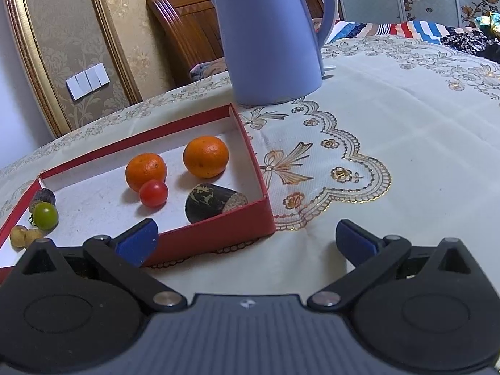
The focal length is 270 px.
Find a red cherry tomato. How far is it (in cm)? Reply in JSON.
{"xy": [152, 193], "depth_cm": 23.2}
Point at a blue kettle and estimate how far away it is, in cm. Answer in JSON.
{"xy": [271, 42], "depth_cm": 35.8}
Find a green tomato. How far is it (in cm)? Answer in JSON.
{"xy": [46, 217], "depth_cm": 24.4}
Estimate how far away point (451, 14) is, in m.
2.183
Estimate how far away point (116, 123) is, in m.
0.555
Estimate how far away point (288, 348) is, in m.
0.042
